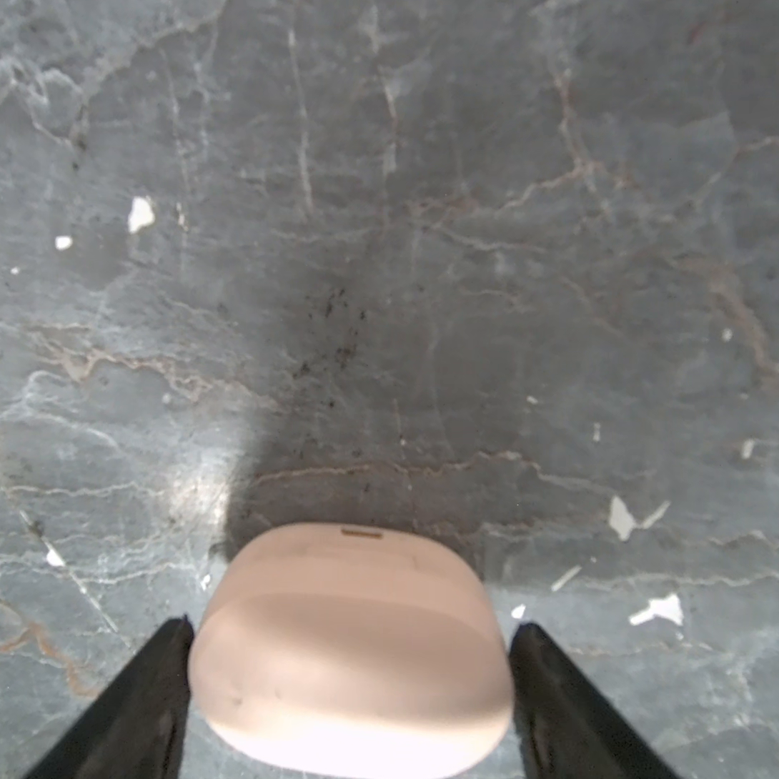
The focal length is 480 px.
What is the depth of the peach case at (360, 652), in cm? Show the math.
Physical size ~ 5.6 cm
Opposite edges: (197, 633), (509, 670)
Size in pixels = sqrt((509 - 197)**2 + (670 - 633)**2) = 314 px
Depth = focal length * physical size / size in pixels = 480 * 5.6 / 314 = 8.6 cm
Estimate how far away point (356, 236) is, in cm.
8.8
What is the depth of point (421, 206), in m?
0.086
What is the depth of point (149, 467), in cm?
10.5
